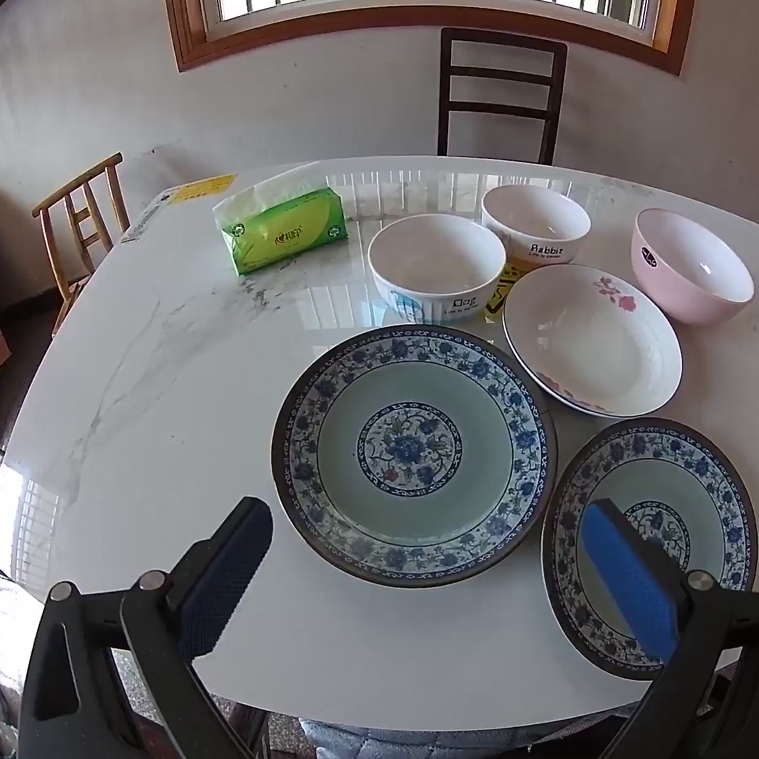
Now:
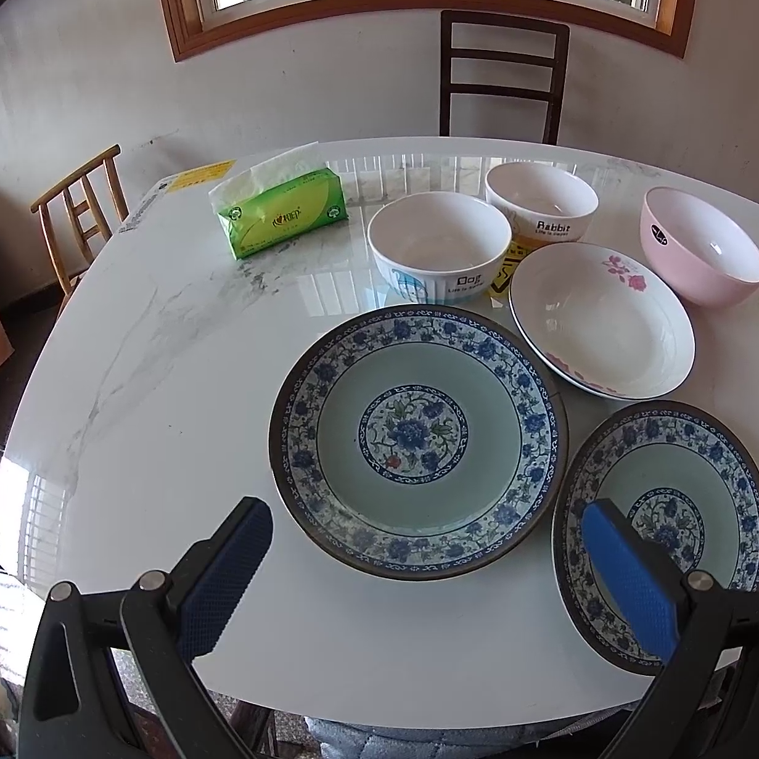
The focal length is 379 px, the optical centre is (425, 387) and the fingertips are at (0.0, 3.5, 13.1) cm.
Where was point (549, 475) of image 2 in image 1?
[538, 488]
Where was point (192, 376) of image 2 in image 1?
[195, 388]
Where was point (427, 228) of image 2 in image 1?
[425, 250]
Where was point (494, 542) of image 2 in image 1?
[486, 552]
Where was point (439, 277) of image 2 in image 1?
[436, 299]
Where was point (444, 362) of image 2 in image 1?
[439, 380]
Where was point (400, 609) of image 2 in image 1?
[396, 616]
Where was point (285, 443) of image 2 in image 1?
[286, 456]
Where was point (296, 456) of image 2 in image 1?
[298, 469]
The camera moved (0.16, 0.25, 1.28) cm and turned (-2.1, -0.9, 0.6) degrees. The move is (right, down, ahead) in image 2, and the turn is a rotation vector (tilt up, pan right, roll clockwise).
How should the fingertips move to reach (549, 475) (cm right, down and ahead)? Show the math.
Match in image 1: (538, 488)
Lens distortion: small
With the camera's turn undone = (538, 488) rotated by (2.1, 0.9, -0.6) degrees = (544, 472)
Parallax in x = 544 - 549 = -5 px, too small to triangulate
Depth by eye ≈ 22.4 cm
Right of the camera ≈ 7.7 cm
Down from the camera ≈ 5.5 cm
Offset = (right, down, depth) - fingertips = (7.7, 5.5, 22.4) - (0.0, 3.5, 13.1) = (7.7, 2.0, 9.3) cm
Between the fingers? no
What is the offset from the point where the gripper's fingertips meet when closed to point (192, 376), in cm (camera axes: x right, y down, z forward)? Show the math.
Match in image 1: (195, 388)
Lens distortion: too large to triangulate
Depth by eye ≈ 29.0 cm
Right of the camera ≈ -20.7 cm
Down from the camera ≈ -1.0 cm
Offset = (right, down, depth) - fingertips = (-20.7, -1.0, 29.0) - (0.0, 3.5, 13.1) = (-20.7, -4.5, 15.9) cm
Between the fingers? no
